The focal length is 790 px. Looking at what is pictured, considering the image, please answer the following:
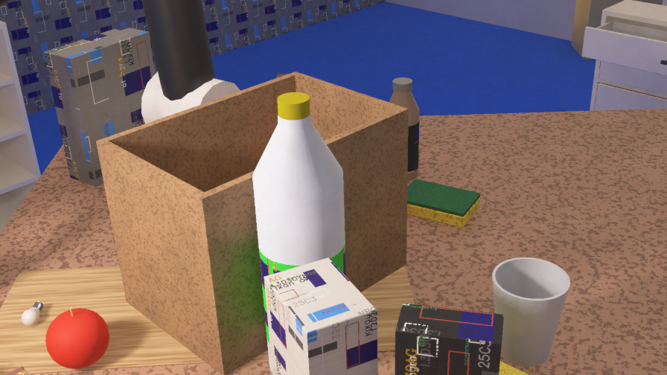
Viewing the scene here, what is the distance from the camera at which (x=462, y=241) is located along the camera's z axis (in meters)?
1.090

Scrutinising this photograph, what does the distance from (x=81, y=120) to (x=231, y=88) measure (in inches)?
9.49

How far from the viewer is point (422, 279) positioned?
1.013 metres

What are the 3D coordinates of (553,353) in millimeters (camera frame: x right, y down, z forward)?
(244, 184, 879)

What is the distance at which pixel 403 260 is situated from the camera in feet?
3.391

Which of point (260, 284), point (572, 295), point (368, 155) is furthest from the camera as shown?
point (572, 295)

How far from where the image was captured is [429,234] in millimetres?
1110

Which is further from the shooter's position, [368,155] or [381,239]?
[381,239]

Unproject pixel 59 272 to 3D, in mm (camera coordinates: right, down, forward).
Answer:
(-363, 113, 1051)

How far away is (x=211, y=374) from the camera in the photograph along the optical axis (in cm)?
86.6

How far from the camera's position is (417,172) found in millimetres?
1264

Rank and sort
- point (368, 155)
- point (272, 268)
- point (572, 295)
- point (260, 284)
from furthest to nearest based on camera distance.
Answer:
1. point (572, 295)
2. point (368, 155)
3. point (260, 284)
4. point (272, 268)

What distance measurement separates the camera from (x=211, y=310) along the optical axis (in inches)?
32.55

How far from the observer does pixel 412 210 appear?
1151mm

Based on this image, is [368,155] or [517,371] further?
[368,155]

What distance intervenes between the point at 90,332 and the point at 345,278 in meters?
0.317

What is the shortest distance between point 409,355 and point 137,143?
0.426 m

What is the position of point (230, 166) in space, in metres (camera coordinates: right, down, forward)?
(-0.133, -0.027, 1.026)

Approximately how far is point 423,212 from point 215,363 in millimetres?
410

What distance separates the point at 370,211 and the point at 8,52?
1.374 metres

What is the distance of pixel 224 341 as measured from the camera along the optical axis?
0.843 metres

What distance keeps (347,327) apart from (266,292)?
96mm

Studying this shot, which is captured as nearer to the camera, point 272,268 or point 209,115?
point 272,268
